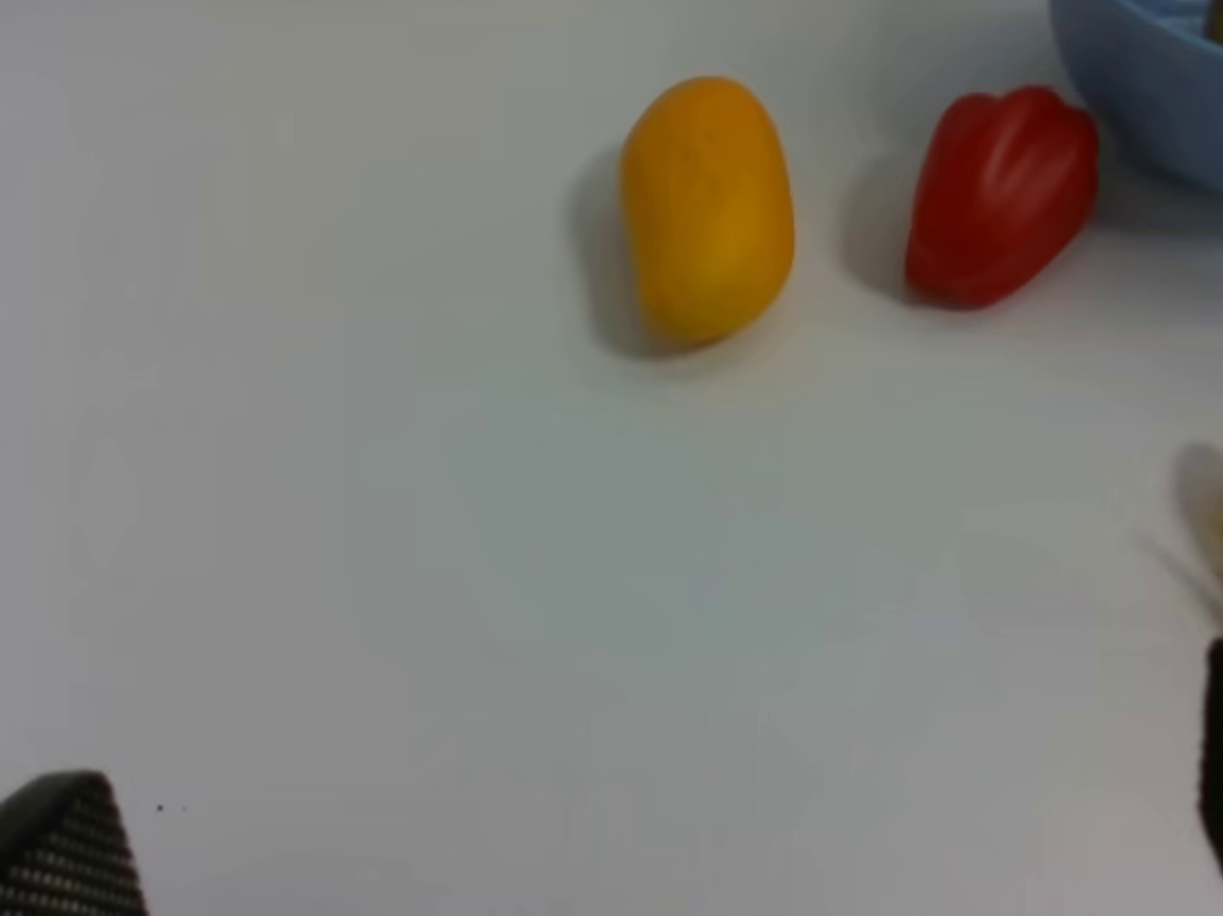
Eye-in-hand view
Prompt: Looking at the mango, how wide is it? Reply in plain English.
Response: I'd put it at 5.5 centimeters.

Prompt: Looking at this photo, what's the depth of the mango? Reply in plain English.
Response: The camera is 39.5 centimeters from the mango.

